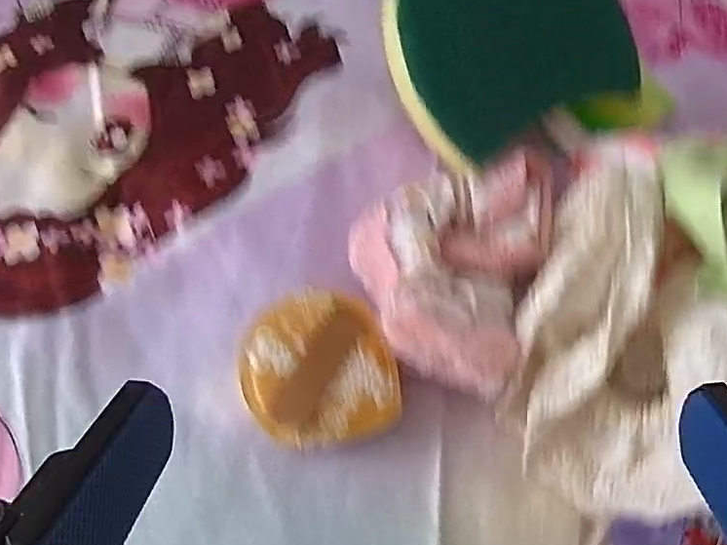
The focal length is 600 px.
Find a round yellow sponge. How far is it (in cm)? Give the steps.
Pixel: (320, 370)
Edges: (302, 292), (333, 444)
Size in the image = √((333 − 302)² + (444 − 292)²) = 155 px
Real size ≈ 5.0 cm
Distance from the camera = focal length × real size ÷ size in the image = 600 × 5.0 ÷ 155 = 19.4 cm
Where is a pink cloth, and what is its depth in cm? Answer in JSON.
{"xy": [446, 267], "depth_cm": 20.1}
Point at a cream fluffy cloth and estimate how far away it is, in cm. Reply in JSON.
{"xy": [610, 315], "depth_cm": 15.9}
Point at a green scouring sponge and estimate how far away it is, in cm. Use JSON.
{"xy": [513, 48], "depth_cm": 22.1}
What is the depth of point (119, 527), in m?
0.078
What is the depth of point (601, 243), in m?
0.164
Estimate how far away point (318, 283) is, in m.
0.215
